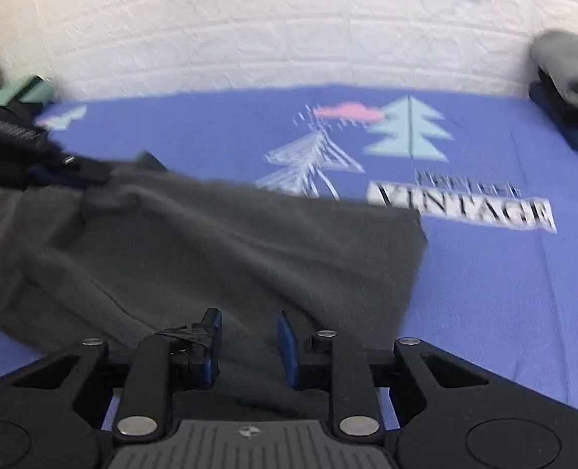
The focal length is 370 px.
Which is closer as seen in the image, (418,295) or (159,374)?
(159,374)

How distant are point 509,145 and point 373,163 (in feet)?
0.53

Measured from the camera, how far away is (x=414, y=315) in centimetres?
22.2

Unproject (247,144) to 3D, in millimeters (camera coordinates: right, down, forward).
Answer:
(-45, -100, 412)

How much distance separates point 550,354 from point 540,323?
2.4 cm

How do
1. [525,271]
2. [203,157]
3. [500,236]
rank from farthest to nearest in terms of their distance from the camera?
1. [203,157]
2. [500,236]
3. [525,271]

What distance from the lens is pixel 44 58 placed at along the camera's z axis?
69.7cm

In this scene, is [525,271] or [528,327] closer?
[528,327]

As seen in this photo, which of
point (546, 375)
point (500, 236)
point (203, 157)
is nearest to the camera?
point (546, 375)

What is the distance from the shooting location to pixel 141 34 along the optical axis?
606 mm

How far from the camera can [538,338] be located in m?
0.19

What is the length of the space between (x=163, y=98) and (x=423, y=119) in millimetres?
418

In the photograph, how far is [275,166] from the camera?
370 mm

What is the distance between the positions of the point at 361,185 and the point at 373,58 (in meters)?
0.30

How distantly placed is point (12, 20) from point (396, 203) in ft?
3.19

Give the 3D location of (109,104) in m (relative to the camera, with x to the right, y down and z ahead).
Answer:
(-0.330, -0.242, 0.623)

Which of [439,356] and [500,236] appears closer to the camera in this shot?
[439,356]

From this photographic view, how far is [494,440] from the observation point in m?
0.05

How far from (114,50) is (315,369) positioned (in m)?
0.77

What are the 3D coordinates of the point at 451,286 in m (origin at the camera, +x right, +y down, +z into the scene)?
(0.108, 0.035, 0.234)

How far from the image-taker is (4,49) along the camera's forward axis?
2.313 feet

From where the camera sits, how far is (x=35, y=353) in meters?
0.20

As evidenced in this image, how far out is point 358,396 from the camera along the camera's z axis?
0.219 feet
